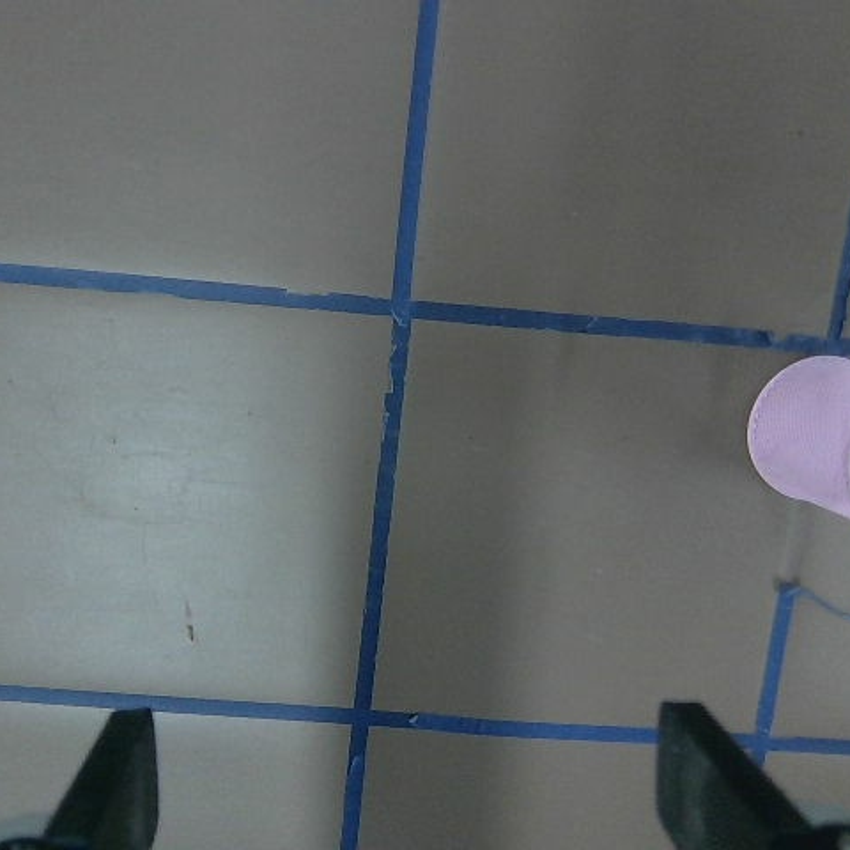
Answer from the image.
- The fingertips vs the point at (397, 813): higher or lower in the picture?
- Higher
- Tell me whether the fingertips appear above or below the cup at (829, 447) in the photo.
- Below
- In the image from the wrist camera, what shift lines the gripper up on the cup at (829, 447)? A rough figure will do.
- Right by 0.22 meters, up by 0.02 meters
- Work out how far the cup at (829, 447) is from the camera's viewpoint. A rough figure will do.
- About 0.38 meters
